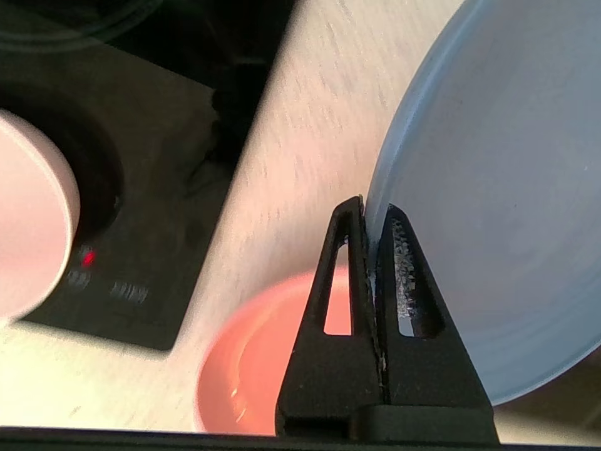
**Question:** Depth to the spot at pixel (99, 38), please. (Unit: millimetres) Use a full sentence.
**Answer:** As far as I can tell, the spot at pixel (99, 38) is 240 mm from the camera.

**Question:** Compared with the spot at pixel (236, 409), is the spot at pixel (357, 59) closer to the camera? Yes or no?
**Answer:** Yes

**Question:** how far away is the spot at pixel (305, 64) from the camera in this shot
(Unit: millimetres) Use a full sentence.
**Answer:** The spot at pixel (305, 64) lies at roughly 260 mm from the camera.

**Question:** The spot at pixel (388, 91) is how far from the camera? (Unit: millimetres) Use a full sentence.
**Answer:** The spot at pixel (388, 91) is at a depth of 268 mm.

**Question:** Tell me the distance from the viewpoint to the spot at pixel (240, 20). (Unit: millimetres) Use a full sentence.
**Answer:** Along the camera's viewing axis, the spot at pixel (240, 20) is 246 mm out.

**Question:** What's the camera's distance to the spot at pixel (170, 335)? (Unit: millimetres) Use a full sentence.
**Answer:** Seen from the camera, the spot at pixel (170, 335) lies at a depth of 302 mm.

